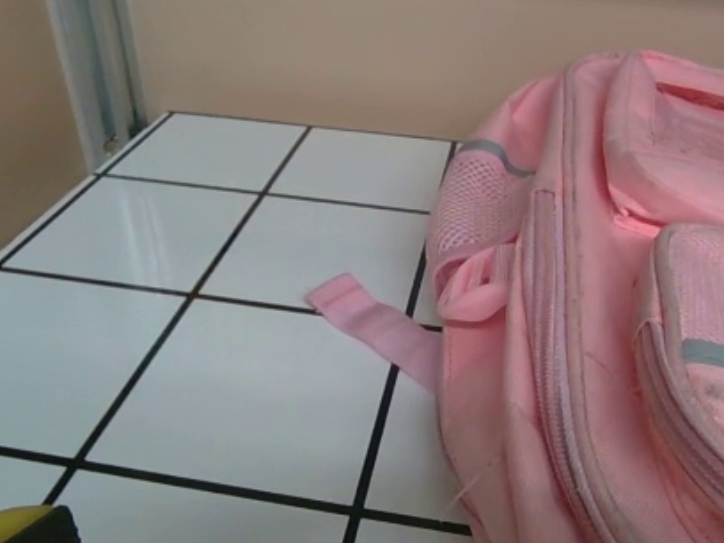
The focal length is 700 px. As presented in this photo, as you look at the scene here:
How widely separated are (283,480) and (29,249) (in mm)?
201

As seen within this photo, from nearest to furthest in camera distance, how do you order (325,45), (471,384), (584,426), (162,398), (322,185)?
(584,426) < (471,384) < (162,398) < (322,185) < (325,45)

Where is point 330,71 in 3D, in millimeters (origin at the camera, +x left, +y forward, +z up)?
(21, 486, 136)

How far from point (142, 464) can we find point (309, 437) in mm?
58

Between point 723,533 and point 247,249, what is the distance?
0.265 m

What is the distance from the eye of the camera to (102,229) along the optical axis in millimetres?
378

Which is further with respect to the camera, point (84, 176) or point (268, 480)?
point (84, 176)

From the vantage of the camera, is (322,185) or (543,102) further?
(322,185)

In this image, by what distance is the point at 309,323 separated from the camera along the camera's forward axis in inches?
12.28

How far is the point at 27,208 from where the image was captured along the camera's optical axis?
448 mm

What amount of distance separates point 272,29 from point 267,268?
0.209m

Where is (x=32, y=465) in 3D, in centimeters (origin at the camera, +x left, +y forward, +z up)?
(11.3, 24.7, -6.7)

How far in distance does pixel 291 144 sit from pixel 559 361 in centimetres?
31.0

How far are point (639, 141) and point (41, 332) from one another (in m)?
0.268

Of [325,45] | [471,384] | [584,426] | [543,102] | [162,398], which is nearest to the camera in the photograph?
[584,426]

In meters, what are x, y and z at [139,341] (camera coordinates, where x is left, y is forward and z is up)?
(0.093, 0.302, -0.030)

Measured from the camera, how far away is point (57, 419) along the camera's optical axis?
265 millimetres

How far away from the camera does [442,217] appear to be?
1.003 feet

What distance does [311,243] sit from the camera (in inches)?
14.43

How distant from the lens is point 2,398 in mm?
274

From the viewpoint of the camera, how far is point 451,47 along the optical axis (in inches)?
18.14

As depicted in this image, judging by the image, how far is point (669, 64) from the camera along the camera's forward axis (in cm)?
36.2

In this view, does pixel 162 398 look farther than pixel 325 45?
No
